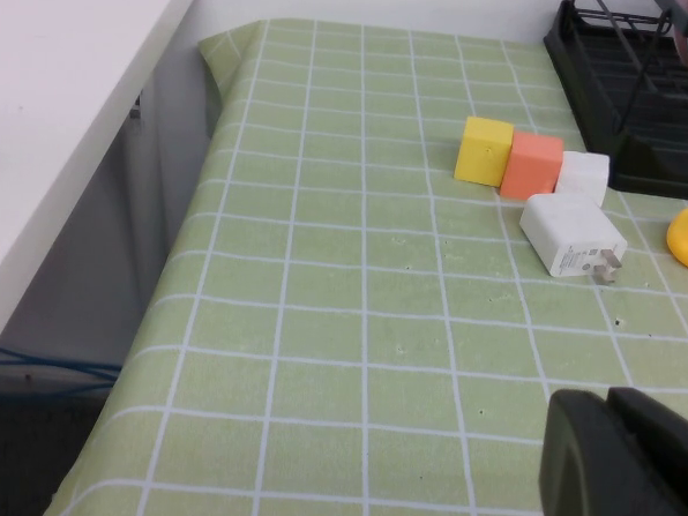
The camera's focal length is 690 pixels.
Question: From this vantage point, how far off is the spot at pixel (680, 229), in cm? Return JSON.
Answer: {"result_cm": 47.3}

Question: Between the spot at pixel (458, 179) and the spot at pixel (530, 106), which is at greater depth? Return JSON.
Answer: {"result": "spot at pixel (530, 106)"}

Question: camera to the spot at pixel (89, 321) longer than camera to the spot at pixel (359, 359)? Return JSON.
Answer: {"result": true}

